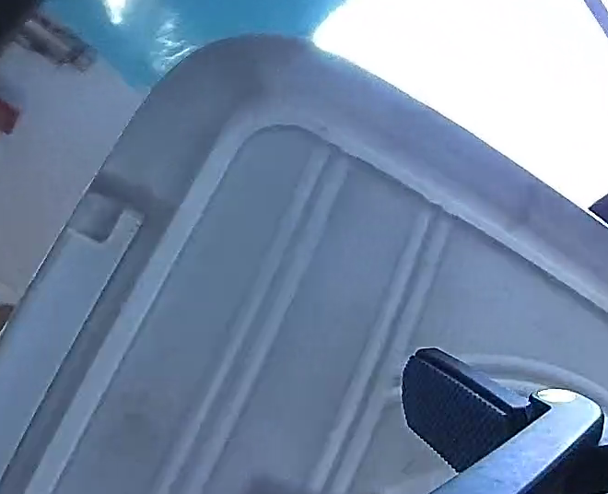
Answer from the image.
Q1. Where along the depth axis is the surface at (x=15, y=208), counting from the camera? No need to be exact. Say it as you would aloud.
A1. one hundred forty-seven centimetres

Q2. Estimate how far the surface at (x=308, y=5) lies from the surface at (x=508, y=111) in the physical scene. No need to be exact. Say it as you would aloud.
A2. one hundred thirty-four centimetres

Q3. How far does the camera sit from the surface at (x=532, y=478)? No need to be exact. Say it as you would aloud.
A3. eight centimetres

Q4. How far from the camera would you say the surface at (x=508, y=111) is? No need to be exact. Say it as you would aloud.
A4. one hundred seventy-two centimetres

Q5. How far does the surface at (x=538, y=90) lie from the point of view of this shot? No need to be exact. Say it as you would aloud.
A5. one hundred sixty-eight centimetres

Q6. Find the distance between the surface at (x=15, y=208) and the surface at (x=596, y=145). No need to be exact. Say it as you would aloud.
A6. one hundred fifty-two centimetres

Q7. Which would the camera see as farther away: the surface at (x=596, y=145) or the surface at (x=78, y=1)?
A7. the surface at (x=596, y=145)

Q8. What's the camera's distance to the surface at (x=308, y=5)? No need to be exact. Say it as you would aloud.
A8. fifty centimetres

